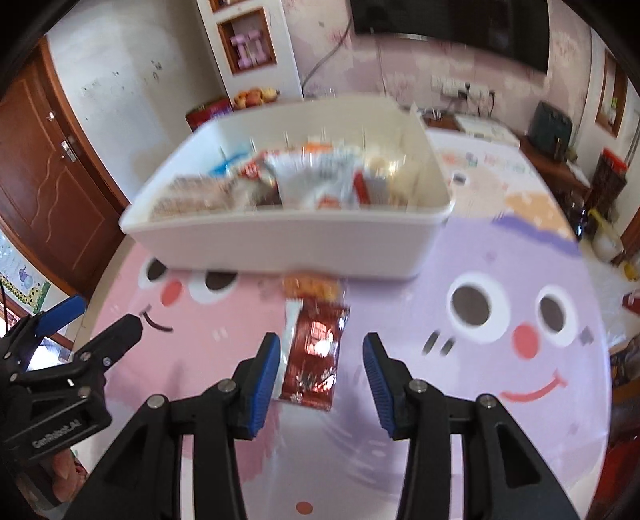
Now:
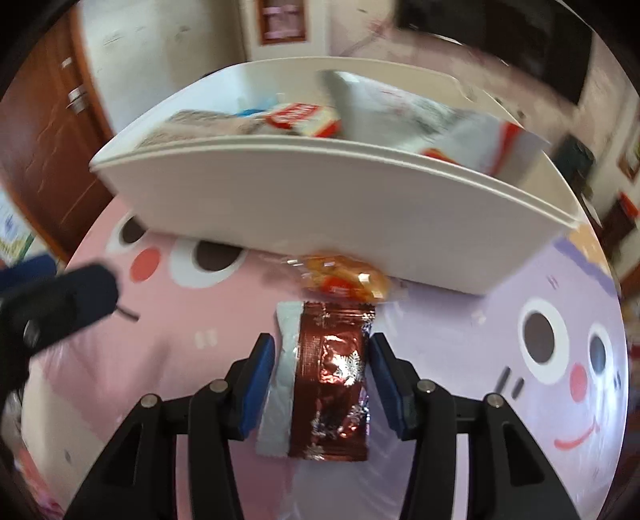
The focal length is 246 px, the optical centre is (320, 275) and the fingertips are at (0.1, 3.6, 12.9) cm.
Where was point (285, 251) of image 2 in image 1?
[266, 272]
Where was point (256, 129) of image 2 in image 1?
[233, 187]
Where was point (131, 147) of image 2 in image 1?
[147, 216]
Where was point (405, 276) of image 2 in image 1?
[347, 276]
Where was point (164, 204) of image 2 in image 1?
[178, 252]
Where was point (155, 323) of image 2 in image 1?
[185, 331]
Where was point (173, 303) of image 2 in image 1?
[196, 316]
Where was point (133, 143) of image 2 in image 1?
[148, 211]
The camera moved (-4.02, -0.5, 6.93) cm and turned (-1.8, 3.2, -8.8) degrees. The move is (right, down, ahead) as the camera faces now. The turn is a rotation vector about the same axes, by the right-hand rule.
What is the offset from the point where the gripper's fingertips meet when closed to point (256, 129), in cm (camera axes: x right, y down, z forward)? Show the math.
In image 1: (233, 187)
Lens distortion: too large to triangulate
Estimated depth: about 15.5 cm
Right of the camera: about -4.8 cm
Down from the camera: about -10.8 cm
From the fingertips = (right, down, depth) - fingertips = (-4.8, -10.8, 15.5) - (0.1, 3.6, 12.9) = (-4.9, -14.4, 2.6) cm
Between the fingers? no
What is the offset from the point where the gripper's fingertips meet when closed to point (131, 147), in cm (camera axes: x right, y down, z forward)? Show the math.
In image 1: (147, 216)
Lens distortion: too large to triangulate
Estimated depth: about 13.6 cm
Right of the camera: about -15.8 cm
Down from the camera: about -10.6 cm
From the fingertips = (right, down, depth) - fingertips = (-15.8, -10.6, 13.6) - (0.1, 3.6, 12.9) = (-15.9, -14.2, 0.7) cm
Between the fingers? no
